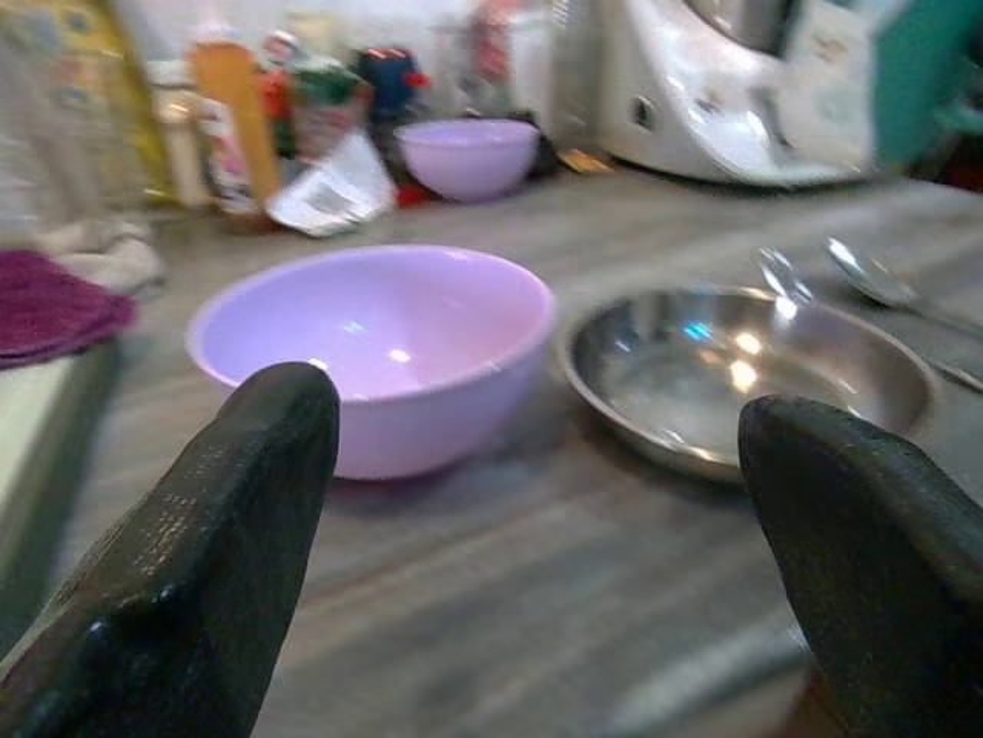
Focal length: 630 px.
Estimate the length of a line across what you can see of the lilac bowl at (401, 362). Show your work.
Physical span ≈ 12.6 cm
Opposite edges: (194, 362), (542, 362)
Span in pixels = 542 - 194 = 348 px
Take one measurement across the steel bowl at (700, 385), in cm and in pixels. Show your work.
Physical span ≈ 14.8 cm
Opposite edges: (570, 385), (934, 385)
Span in pixels = 934 - 570 = 364 px
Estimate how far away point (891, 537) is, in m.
0.065
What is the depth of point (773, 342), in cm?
31.8
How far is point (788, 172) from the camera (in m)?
0.592
